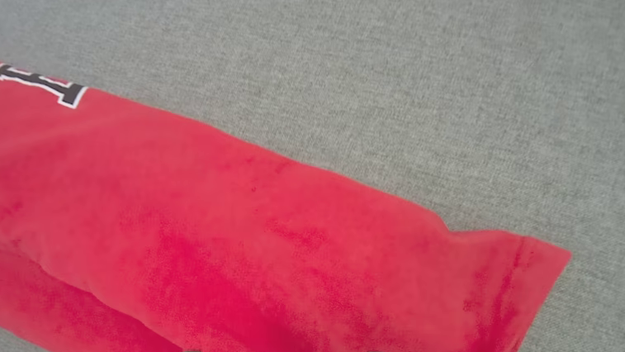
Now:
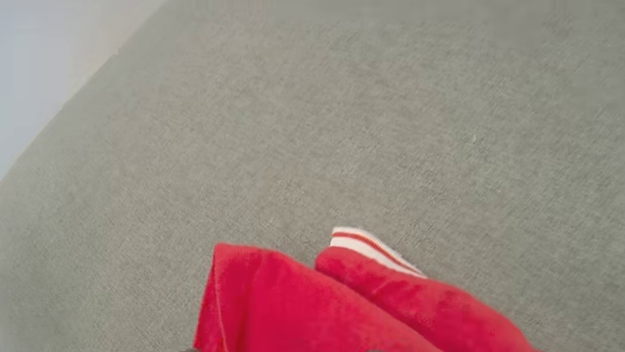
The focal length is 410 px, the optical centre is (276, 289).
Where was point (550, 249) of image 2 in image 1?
[131, 19]
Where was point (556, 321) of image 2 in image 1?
[134, 65]
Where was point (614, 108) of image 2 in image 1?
out of view
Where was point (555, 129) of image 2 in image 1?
out of view
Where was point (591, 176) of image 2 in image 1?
out of view
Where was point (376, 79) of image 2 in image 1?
out of view
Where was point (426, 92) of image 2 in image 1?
out of view
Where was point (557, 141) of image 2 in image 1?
out of view
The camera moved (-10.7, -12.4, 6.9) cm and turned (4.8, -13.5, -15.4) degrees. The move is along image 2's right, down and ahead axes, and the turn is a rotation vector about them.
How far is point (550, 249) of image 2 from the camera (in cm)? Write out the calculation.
Match in image 1: (131, 19)
Lens distortion: small
With the camera's turn undone = (131, 19) rotated by (-4.8, 13.5, 15.4) degrees = (301, 59)
Disparity in x = 301 − 550 = -249 px
Pixels from centre = 301 − 276 = 25 px
Depth = (focal length × move right − pixels from centre × move ahead) ÷ disparity = (410 × (-10.7) − 25 × 6.9) ÷ (-249) = (-4387 − 172.5) ÷ (-249) = -4559.5 ÷ (-249) = 18.3 cm
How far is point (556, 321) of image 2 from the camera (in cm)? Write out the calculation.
Match in image 1: (134, 65)
Lens distortion: small
With the camera's turn undone = (134, 65) rotated by (-4.8, 13.5, 15.4) degrees = (293, 99)
Disparity in x = 293 − 556 = -263 px
Pixels from centre = 293 − 276 = 17 px
Depth = (focal length × move right − pixels from centre × move ahead) ÷ disparity = (410 × (-10.7) − 17 × 6.9) ÷ (-263) = (-4387 − 117.3) ÷ (-263) = -4504.3 ÷ (-263) = 17.1 cm
